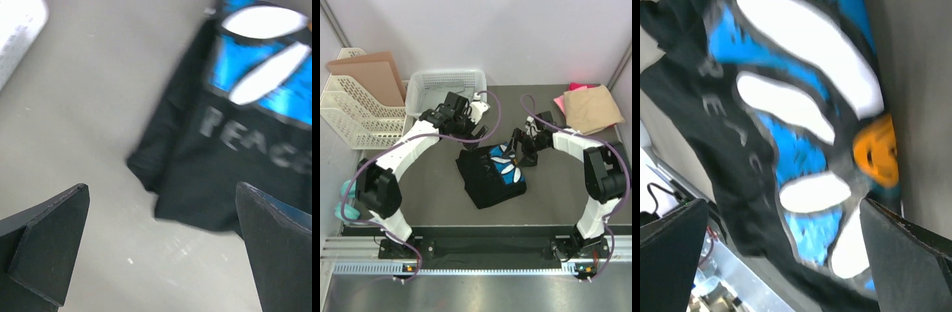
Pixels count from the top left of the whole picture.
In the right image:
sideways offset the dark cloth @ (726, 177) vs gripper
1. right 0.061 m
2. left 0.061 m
2. left 0.061 m
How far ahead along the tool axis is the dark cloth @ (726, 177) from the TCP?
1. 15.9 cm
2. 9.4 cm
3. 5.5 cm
2. 9.4 cm
